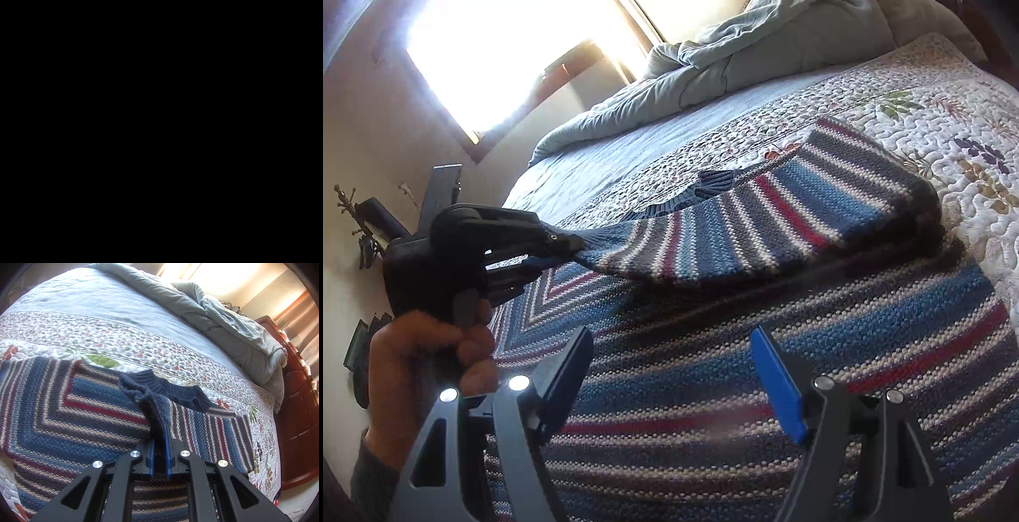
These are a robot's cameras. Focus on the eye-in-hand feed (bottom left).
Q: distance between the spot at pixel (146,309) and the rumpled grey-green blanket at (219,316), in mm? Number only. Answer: 366
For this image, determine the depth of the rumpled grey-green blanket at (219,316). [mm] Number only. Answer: 471
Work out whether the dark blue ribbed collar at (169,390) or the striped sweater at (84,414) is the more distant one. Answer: dark blue ribbed collar
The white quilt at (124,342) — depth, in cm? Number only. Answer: 27.8
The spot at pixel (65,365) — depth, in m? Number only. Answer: 0.164
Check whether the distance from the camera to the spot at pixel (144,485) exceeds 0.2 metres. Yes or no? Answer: no
